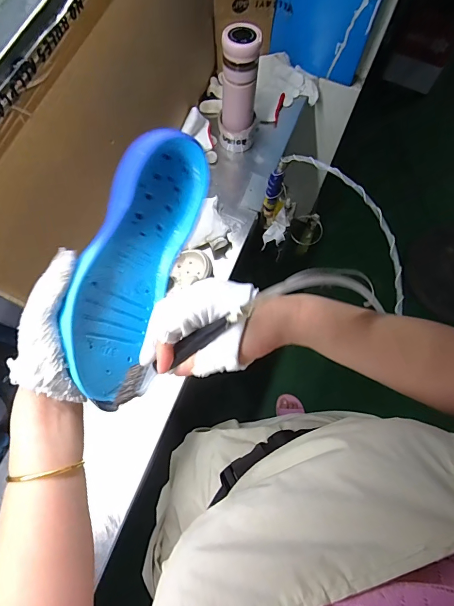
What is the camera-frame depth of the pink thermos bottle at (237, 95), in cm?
73.7
